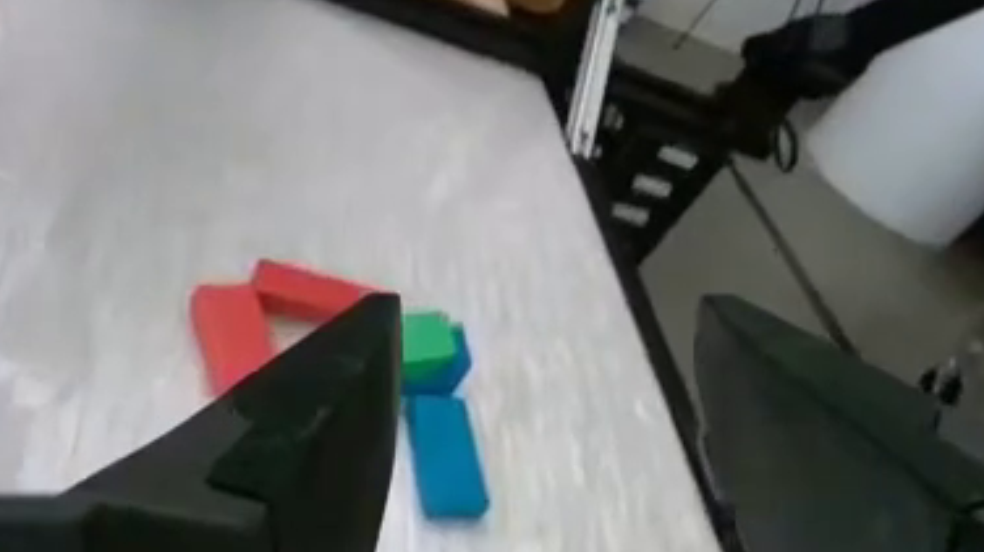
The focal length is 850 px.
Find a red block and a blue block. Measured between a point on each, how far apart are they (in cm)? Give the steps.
Red block: at (228, 323), depth ≈ 40.4 cm
Blue block: at (438, 422), depth ≈ 41.8 cm
Offset across the image ≈ 11.2 cm
Depth offset = 41.8 - 40.4 = 1.4 cm
Total distance = √(offset across the image² + depth offset²) = √(11.2² + 1.4²) = 11.3 cm
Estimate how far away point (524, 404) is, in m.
0.475
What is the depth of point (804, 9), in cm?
320.0
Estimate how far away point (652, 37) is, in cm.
326.7
